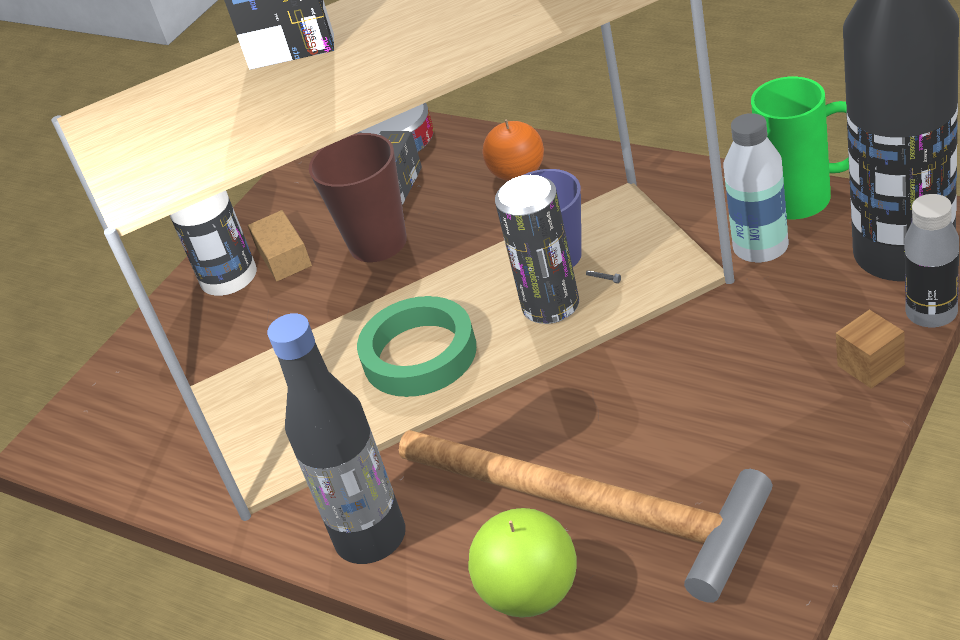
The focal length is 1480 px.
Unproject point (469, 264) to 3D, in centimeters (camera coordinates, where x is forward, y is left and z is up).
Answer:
(140.8, 1.0, 5.3)

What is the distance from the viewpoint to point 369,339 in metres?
1.321

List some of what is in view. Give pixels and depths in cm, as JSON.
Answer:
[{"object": "mug", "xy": [800, 140], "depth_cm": 131.3}]

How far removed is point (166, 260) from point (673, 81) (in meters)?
1.015

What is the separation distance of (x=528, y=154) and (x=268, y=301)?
0.968 ft

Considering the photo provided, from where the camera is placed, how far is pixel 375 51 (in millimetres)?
1136

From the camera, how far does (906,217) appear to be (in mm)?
1235

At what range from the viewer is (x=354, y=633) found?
200.9 cm

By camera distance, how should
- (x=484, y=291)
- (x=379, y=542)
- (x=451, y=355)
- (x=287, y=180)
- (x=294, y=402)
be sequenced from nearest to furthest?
(x=294, y=402) < (x=379, y=542) < (x=451, y=355) < (x=484, y=291) < (x=287, y=180)

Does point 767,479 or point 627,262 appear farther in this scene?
point 627,262

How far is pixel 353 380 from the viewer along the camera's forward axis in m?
1.321

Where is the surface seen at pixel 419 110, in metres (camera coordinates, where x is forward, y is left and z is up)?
(1.572, 0.064, 0.223)

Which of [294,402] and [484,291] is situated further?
[484,291]

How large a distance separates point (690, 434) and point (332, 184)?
0.420 metres

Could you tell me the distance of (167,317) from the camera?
1.455 m

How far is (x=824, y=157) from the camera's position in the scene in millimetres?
1342

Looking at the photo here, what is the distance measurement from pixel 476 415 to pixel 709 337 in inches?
8.40

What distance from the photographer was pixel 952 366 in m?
2.145
